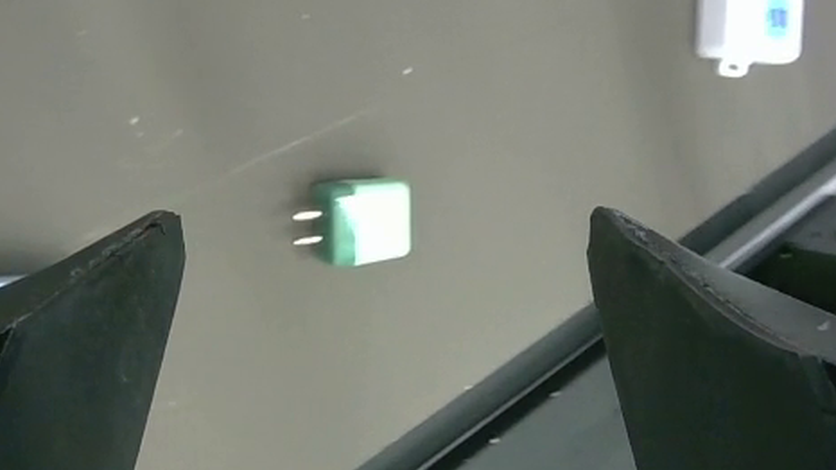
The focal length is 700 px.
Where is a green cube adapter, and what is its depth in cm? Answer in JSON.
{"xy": [359, 216], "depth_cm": 35.3}
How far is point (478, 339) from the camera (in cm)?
42.5
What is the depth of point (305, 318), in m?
0.370
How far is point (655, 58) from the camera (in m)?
0.484
